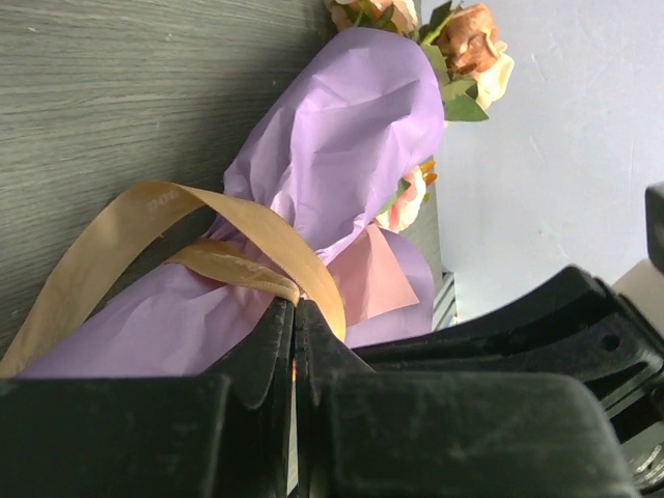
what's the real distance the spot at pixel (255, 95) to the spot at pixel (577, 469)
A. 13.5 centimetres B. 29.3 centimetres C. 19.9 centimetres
B. 29.3 centimetres
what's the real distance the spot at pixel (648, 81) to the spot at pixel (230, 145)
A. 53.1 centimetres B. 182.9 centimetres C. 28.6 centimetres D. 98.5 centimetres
A. 53.1 centimetres
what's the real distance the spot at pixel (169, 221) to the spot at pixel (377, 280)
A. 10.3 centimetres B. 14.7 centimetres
A. 10.3 centimetres
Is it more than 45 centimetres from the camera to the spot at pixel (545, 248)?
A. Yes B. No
A. Yes
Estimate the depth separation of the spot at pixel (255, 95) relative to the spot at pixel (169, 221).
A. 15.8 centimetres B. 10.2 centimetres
B. 10.2 centimetres
